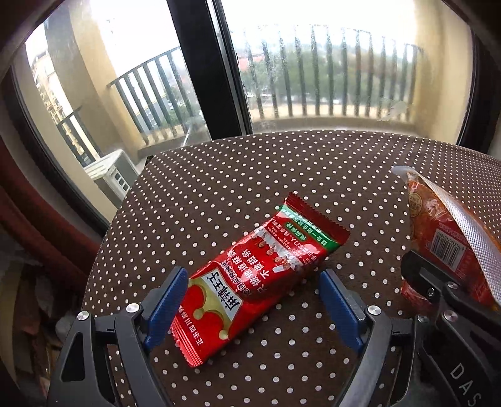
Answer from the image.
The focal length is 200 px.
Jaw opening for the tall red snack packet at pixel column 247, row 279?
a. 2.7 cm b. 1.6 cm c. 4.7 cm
c. 4.7 cm
